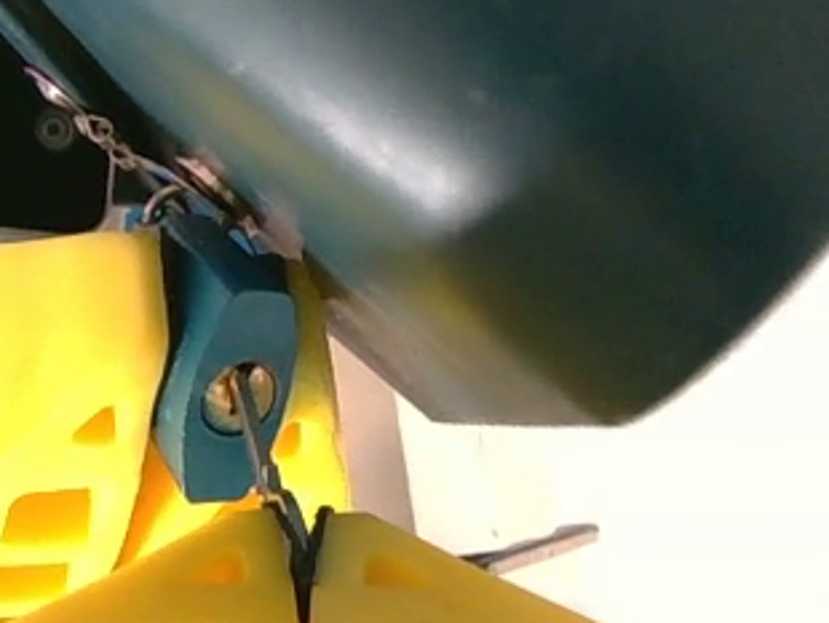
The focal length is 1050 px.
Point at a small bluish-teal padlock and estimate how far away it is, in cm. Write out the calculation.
Position in the image: (228, 292)
Edges: (171, 357), (294, 362)
Apparent size = √((294 - 171)² + (362 - 357)²) = 123 px
Actual size ≈ 1.3 cm
Depth = focal length × actual size / apparent size = 1050 × 1.3 / 123 = 11.1 cm
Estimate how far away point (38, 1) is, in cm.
9.3
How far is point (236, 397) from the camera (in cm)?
11.0
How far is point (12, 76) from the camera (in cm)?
19.5
